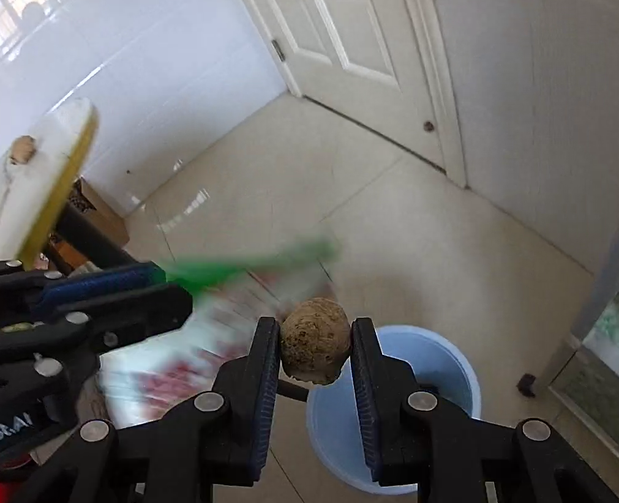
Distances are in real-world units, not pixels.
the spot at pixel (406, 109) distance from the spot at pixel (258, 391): 985 mm
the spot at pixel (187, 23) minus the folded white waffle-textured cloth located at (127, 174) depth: not visible
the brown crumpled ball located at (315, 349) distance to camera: 107 mm
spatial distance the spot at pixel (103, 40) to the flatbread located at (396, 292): flatbread not found
